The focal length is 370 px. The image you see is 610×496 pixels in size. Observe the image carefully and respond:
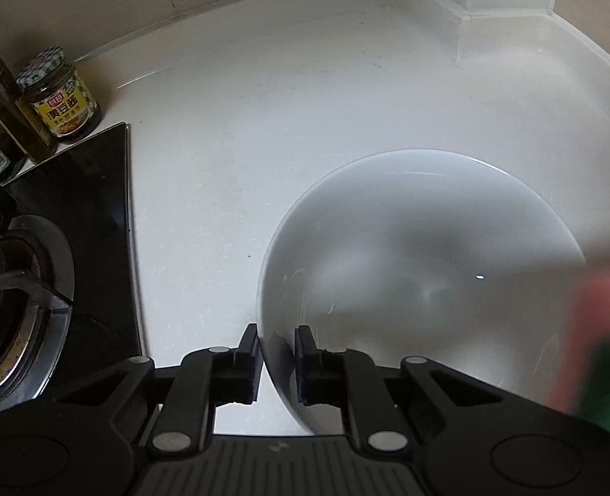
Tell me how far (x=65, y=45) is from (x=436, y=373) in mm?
469

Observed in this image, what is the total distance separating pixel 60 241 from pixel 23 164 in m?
0.176

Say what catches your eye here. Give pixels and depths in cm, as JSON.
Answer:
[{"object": "bowl", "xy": [419, 266], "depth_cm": 20.6}]

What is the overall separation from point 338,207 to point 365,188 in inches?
0.66

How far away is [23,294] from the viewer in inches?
8.63

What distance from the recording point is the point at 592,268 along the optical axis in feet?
0.692

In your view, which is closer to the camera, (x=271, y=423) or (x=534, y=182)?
(x=271, y=423)

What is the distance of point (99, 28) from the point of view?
318mm

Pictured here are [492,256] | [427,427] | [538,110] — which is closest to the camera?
[427,427]

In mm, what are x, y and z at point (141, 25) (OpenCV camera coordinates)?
(-185, -260, 339)

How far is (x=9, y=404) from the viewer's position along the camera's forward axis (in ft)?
0.618

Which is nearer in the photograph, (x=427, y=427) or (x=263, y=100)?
(x=427, y=427)

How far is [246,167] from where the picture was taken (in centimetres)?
28.7

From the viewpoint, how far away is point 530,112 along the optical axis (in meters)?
0.294

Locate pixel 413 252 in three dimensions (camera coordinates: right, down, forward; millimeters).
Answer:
(62, 2, 202)

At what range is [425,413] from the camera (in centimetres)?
7.3

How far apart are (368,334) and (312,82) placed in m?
0.253

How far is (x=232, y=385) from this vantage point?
0.315 feet
